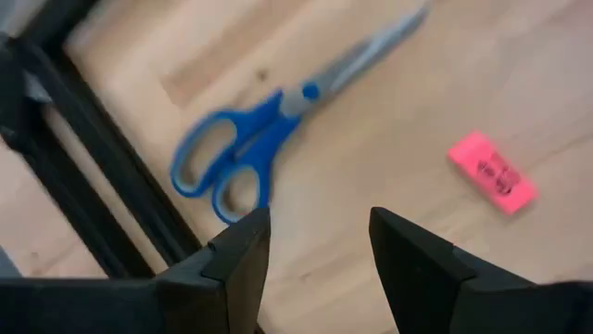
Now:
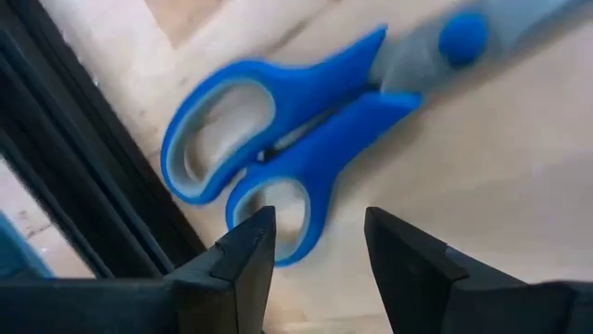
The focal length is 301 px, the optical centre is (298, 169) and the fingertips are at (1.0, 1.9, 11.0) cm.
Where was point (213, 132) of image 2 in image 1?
[204, 154]
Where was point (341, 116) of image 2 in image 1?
[269, 131]
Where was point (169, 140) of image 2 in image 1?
[178, 161]
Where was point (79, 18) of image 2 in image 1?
[121, 101]
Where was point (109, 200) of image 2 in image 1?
[129, 212]
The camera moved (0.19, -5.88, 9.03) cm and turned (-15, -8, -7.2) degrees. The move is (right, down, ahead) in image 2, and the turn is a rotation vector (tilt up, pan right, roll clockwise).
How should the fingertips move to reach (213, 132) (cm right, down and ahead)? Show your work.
Match in image 1: (204, 154)
Lens distortion: small
Corrected for the turn = (204, 154) rotated by (15, 8, 7.2) degrees = (253, 64)
Shift in y = 64 - 132 = -68 px
Pixels from centre = 64 - 169 = -105 px
Depth = (focal length × move down - pixels from centre × move ahead) / shift = (301 × (-5.88) - (-105) × 9.03) / (-68) = (-1769.88 - (-948.15)) / (-68) = -821.73 / (-68) = 12.1 cm
Right of the camera = (x - centre x) × depth / focal length = (213 - 298) × 12.1 / 301 = -3.4 cm
Down from the camera = (y - centre y) × depth / focal length = (132 - 169) × 12.1 / 301 = -1.5 cm
Offset = (right, down, depth) - fingertips = (-3.4, -1.5, 12.1) - (1.0, 1.9, 11.0) = (-4.4, -3.4, 1.1) cm
Is that point where the fingertips would close? no
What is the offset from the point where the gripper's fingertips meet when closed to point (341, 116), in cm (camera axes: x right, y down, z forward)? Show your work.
Match in image 1: (269, 131)
Lens distortion: small
Corrected for the turn = (269, 131) rotated by (15, 8, 7.2) degrees = (321, 46)
Shift in y = 46 - 116 = -70 px
Pixels from centre = 46 - 169 = -123 px
Depth = (focal length × move down - pixels from centre × move ahead) / shift = (301 × (-5.88) - (-123) × 9.03) / (-70) = (-1769.88 - (-1110.69)) / (-70) = -659.19 / (-70) = 9.4 cm
Right of the camera = (x - centre x) × depth / focal length = (341 - 298) × 9.4 / 301 = 1.3 cm
Down from the camera = (y - centre y) × depth / focal length = (116 - 169) × 9.4 / 301 = -1.7 cm
Offset = (right, down, depth) - fingertips = (1.3, -1.7, 9.4) - (1.0, 1.9, 11.0) = (0.3, -3.6, -1.6) cm
Is that point where the fingertips would close? no
